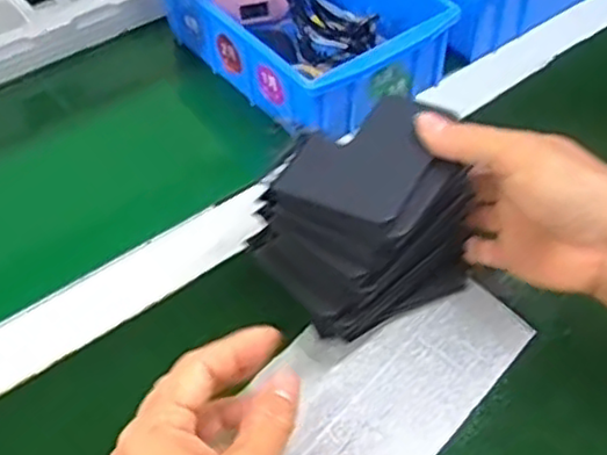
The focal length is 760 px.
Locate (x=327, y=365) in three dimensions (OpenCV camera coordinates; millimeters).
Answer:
(14, 74, 402)

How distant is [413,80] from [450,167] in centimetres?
17.9

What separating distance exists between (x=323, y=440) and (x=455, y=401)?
71 mm

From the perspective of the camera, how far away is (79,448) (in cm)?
37.8

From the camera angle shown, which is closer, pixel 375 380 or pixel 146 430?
pixel 146 430

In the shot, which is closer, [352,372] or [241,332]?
[241,332]

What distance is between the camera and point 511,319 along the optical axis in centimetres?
41.5

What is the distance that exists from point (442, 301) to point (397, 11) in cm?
25.2

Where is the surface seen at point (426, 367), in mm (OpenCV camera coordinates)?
(66, 75, 398)

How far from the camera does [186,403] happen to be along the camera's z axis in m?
0.31

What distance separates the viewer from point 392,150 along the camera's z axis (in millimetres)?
376

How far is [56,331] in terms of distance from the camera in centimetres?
42.5

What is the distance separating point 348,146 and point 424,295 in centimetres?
10.0

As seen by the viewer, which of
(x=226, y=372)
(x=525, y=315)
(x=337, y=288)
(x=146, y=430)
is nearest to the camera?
(x=146, y=430)

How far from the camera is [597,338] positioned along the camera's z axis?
0.40 metres

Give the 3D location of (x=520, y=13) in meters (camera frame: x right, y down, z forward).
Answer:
(0.167, -0.163, 0.577)

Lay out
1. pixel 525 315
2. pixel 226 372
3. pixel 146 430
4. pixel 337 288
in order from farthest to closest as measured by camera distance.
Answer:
pixel 525 315 > pixel 337 288 > pixel 226 372 > pixel 146 430

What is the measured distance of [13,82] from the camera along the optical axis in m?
0.57

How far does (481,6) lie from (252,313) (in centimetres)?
28.7

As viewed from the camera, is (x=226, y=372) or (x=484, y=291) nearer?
(x=226, y=372)

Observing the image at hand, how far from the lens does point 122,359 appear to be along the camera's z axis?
1.357 feet

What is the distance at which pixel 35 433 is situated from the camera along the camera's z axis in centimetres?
38.2

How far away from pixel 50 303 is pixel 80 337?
3.4cm
